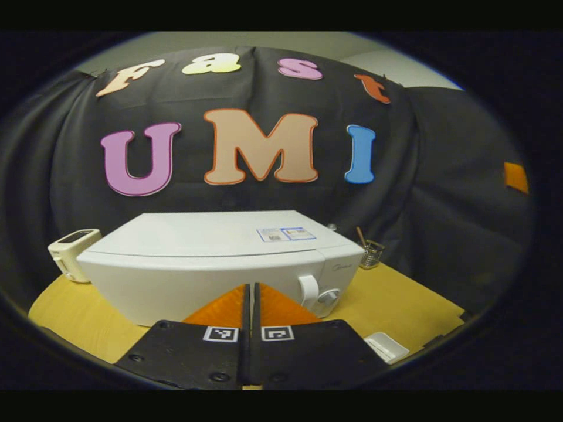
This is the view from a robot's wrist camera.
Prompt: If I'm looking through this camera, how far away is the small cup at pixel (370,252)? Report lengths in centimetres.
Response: 59.5 cm

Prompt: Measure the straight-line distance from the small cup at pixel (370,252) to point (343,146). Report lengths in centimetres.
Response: 42.3 cm

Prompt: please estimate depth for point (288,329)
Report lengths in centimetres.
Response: 7.2 cm

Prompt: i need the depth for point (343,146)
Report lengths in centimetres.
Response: 59.8 cm

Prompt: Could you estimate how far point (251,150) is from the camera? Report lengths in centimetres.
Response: 52.2 cm

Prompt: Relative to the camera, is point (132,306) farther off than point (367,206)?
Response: Nope

